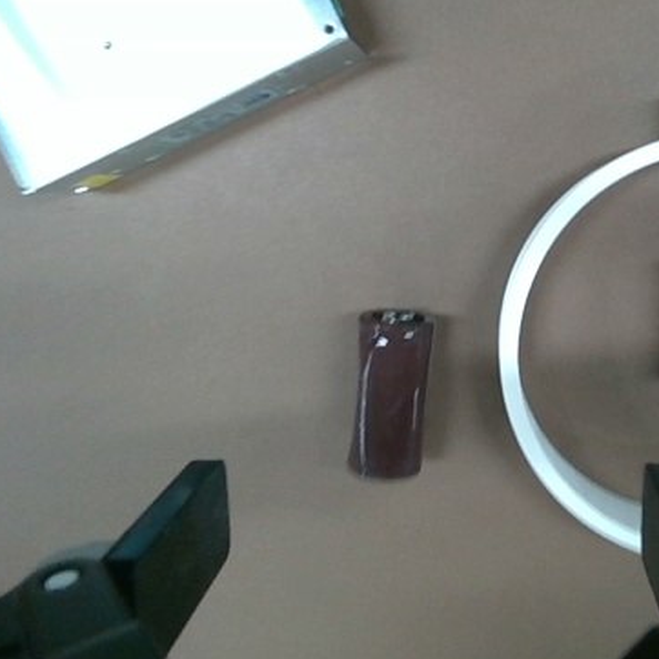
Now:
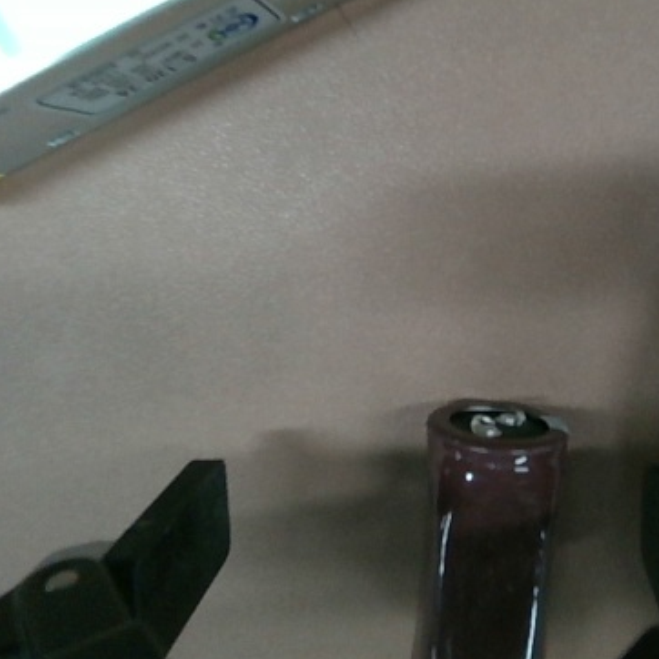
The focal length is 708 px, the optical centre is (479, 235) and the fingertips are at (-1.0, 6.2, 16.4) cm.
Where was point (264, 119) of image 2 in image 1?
[272, 147]
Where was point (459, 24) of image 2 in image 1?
[383, 95]
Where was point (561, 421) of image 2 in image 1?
[433, 317]
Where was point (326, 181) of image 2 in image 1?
[306, 183]
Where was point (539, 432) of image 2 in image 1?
[419, 323]
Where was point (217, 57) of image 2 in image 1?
[246, 113]
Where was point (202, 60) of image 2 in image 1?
[238, 115]
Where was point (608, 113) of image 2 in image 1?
[466, 148]
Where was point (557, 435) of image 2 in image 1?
[429, 325]
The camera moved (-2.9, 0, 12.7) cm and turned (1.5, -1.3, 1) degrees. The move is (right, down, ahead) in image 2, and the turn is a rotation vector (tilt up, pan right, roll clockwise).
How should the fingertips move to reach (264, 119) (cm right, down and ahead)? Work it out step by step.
In image 1: (272, 147)
Lens distortion: small
Corrected for the turn = (272, 147) rotated by (-1.5, 1.3, -1) degrees = (289, 170)
Parallax in y = 170 − 119 = 51 px
Pixels from centre = 170 − 235 = -65 px
Depth = (focal length × move down − pixels from centre × move ahead) ÷ parallax = (708 × 0 − (-65) × 12.7) ÷ 51 = (0 − (-825.5)) ÷ 51 = 825.5 ÷ 51 = 16.2 cm
Right of the camera = (x − centre x) × depth ÷ focal length = (264 − 479) × 16.2 ÷ 708 = -4.9 cm
Down from the camera = (y − centre y) × depth ÷ focal length = (119 − 235) × 16.2 ÷ 708 = -2.7 cm
From the fingertips = (right, down, depth) − fingertips = (-4.9, -2.7, 16.2) − (-1.0, 6.2, 16.4) = (-3.9, -8.9, -0.2) cm
Would the fingertips close on that exact spot? no
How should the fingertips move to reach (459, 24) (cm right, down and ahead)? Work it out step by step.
In image 1: (383, 95)
Lens distortion: small
Corrected for the turn = (383, 95) rotated by (-1.5, 1.3, -1) degrees = (397, 116)
Parallax in y = 116 − 24 = 92 px
Pixels from centre = 116 − 235 = -119 px
Depth = (focal length × move down − pixels from centre × move ahead) ÷ parallax = (708 × 0 − (-119) × 12.7) ÷ 92 = (0 − (-1511.3)) ÷ 92 = 1511.3 ÷ 92 = 16.4 cm
Right of the camera = (x − centre x) × depth ÷ focal length = (459 − 479) × 16.4 ÷ 708 = -0.5 cm
Down from the camera = (y − centre y) × depth ÷ focal length = (24 − 235) × 16.4 ÷ 708 = -4.9 cm
From the fingertips = (right, down, depth) − fingertips = (-0.5, -4.9, 16.4) − (-1.0, 6.2, 16.4) = (0.5, -11.1, 0.0) cm
Would the fingertips close on that exact spot? no
